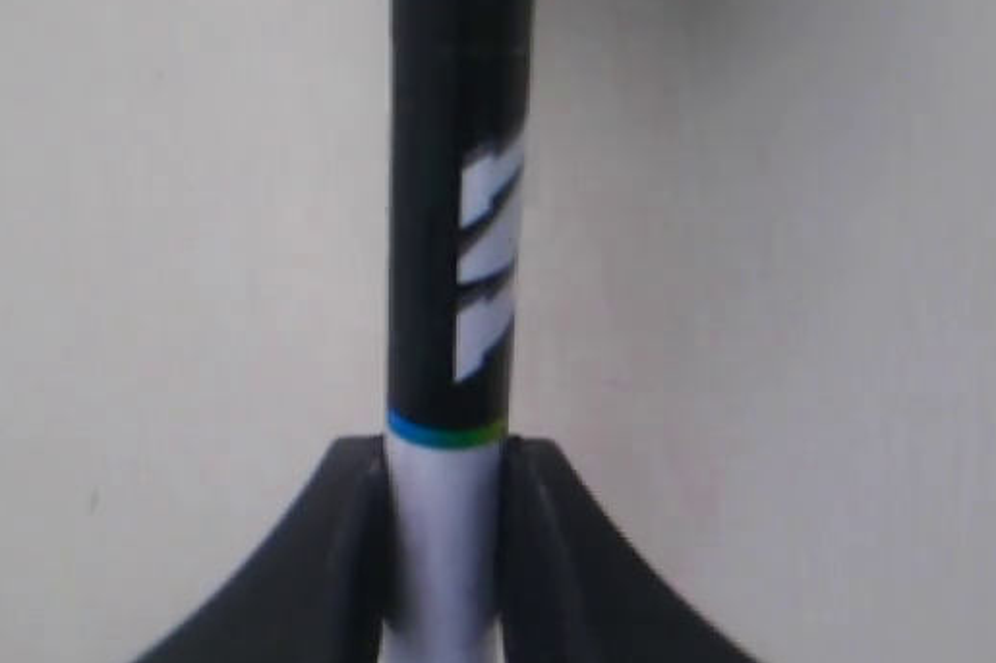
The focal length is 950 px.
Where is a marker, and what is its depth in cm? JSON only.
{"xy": [467, 126], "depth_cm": 8.5}
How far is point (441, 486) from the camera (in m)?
0.099
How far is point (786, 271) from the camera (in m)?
0.147
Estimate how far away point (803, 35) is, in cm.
13.8
